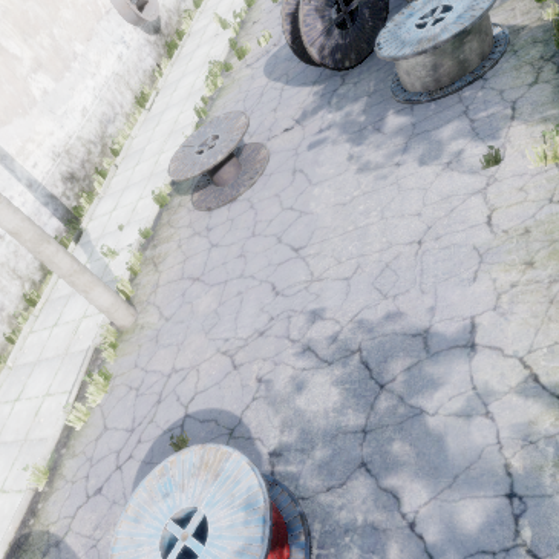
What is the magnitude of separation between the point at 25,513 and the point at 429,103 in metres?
9.86

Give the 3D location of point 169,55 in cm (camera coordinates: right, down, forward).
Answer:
(-435, -848, 2070)

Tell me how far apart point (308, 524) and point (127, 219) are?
32.8 feet

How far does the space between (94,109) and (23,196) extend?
15.2 feet

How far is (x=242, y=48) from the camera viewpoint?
1609cm

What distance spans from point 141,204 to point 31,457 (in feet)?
23.2

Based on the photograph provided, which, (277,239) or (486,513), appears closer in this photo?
(486,513)

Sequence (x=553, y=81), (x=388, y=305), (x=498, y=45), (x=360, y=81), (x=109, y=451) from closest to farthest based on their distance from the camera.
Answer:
(x=388, y=305) → (x=109, y=451) → (x=553, y=81) → (x=498, y=45) → (x=360, y=81)

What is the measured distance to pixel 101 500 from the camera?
6821 mm

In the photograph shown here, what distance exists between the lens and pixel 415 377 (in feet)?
18.6

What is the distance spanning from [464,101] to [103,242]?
8.90 m

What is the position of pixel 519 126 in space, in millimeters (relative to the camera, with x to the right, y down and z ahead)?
(3471, -2134, 7704)

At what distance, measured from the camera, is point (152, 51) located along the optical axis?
66.9 feet

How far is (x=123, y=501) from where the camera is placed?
6.59 metres

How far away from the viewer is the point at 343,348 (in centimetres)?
650

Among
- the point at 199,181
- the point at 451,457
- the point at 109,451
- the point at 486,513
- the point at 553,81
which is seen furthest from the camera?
the point at 199,181

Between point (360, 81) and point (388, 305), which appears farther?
point (360, 81)

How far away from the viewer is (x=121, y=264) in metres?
11.6

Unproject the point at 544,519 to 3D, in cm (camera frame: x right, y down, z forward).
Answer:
(231, 210, 406)

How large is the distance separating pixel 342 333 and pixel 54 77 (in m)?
13.5

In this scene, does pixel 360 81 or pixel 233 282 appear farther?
pixel 360 81

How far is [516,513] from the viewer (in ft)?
13.7

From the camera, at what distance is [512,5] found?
10047 millimetres
